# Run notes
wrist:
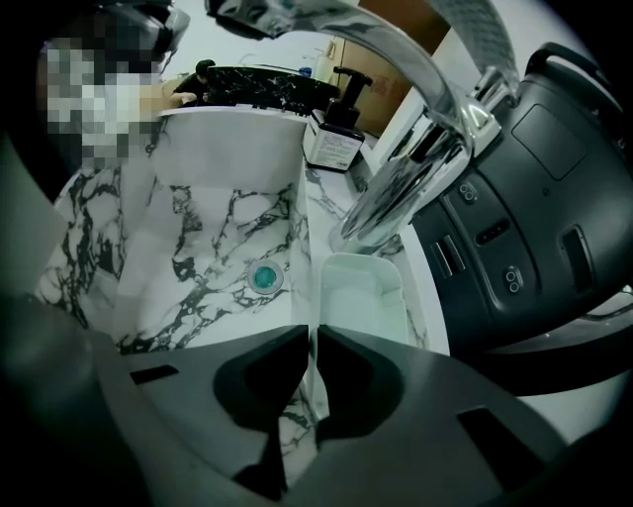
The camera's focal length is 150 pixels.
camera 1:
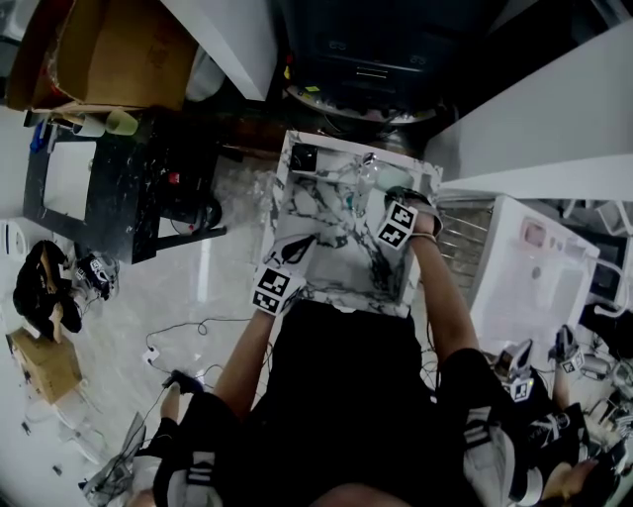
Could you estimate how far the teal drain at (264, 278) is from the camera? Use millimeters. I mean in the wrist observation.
about 243 mm

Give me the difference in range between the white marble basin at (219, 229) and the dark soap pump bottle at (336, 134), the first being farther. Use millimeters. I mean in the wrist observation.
about 94 mm

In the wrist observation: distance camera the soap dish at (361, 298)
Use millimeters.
about 139 mm

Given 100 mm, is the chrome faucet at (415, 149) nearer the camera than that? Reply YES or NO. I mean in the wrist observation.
YES

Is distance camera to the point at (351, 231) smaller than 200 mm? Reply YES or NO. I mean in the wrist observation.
YES

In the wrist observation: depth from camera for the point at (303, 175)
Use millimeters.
about 200 mm

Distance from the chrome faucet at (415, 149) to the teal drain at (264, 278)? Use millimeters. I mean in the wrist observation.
about 251 mm

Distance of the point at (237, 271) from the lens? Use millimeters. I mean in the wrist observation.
about 232 mm

